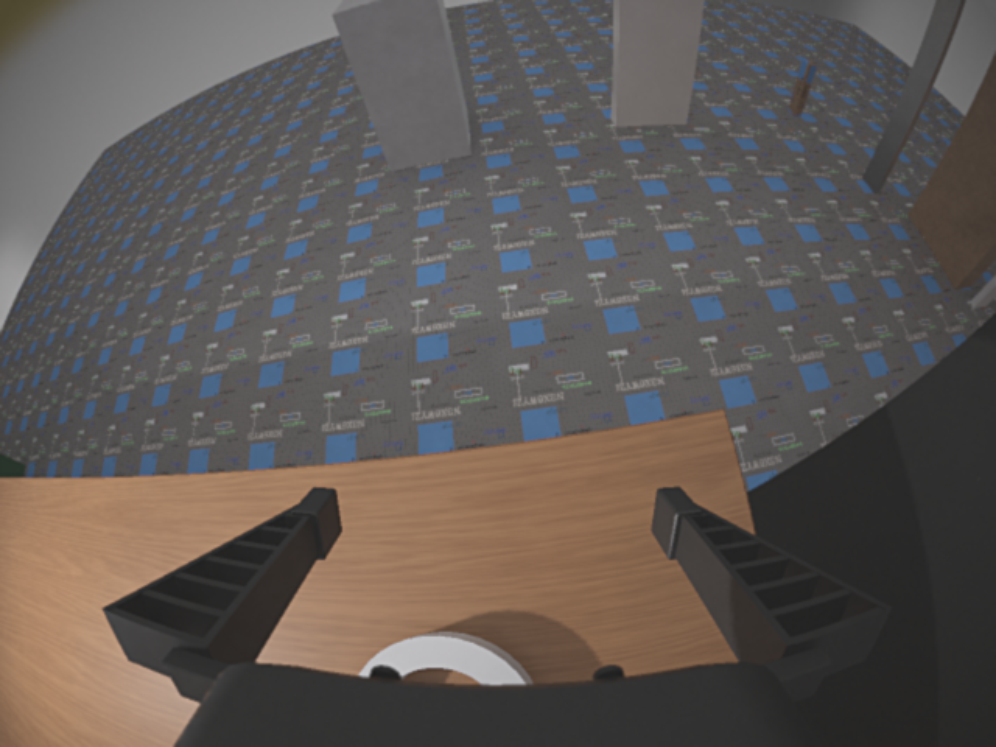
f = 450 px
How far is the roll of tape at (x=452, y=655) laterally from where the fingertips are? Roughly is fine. 1 inch to the left
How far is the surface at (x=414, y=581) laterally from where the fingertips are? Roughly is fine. 2 inches to the left
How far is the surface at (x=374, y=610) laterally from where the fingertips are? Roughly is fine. 3 inches to the left
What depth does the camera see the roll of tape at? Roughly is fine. 9 inches
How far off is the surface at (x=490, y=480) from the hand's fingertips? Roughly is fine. 6 inches
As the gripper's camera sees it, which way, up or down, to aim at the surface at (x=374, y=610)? down
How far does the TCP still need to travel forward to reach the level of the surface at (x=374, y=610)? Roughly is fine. 4 inches
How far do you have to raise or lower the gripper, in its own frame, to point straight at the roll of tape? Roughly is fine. 5 inches down
